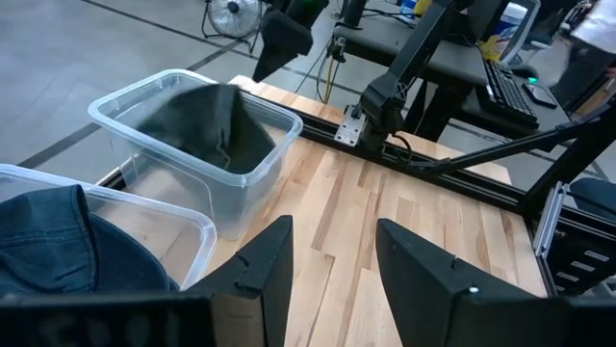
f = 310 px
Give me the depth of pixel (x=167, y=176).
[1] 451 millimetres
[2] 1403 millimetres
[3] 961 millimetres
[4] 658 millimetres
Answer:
1
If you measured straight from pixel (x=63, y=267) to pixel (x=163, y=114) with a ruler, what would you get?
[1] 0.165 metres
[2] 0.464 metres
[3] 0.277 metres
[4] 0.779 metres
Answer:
3
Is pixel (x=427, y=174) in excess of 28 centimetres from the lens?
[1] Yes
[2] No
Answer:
1
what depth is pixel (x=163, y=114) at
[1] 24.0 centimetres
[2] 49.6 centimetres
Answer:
2
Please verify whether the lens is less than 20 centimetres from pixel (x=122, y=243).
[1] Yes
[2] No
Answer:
2
